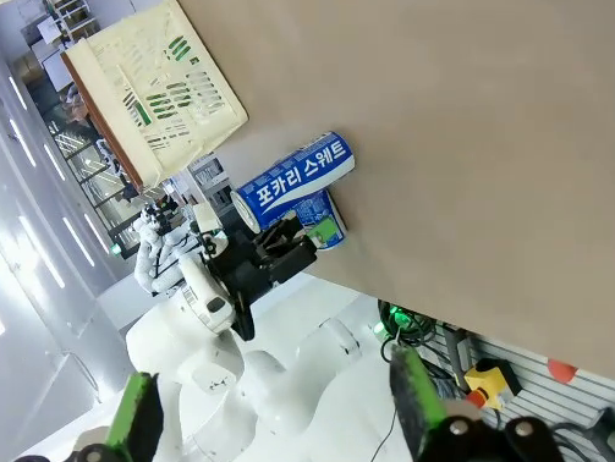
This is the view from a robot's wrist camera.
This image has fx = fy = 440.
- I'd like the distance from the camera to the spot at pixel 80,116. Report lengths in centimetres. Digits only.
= 601.7
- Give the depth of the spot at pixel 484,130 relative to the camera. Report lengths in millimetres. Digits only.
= 293
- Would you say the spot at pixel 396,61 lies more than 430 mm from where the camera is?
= No
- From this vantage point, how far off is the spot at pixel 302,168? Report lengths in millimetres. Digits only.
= 458
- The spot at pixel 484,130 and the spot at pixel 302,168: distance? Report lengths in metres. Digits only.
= 0.212
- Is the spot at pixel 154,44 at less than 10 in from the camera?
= No
